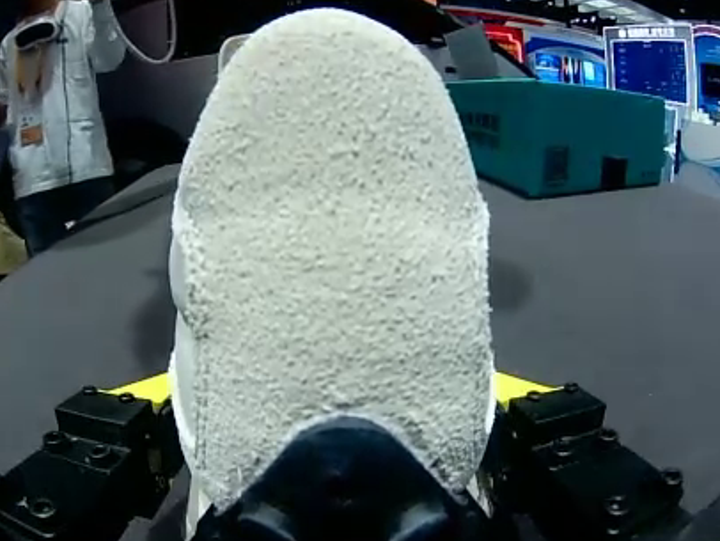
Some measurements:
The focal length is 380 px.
<question>Estimate depth: pixel <584, 385>. (Unit: metres)</question>
<answer>0.150</answer>
<question>Quick sanity check: pixel <635, 87> more than 10 meters out from the camera?</question>
<answer>No.</answer>
<question>Need the farther of pixel <444, 403> and pixel <584, 96> from the camera.</question>
<answer>pixel <584, 96></answer>
<question>Which is further off, pixel <646, 222> or pixel <66, 334>?</question>
<answer>pixel <646, 222></answer>
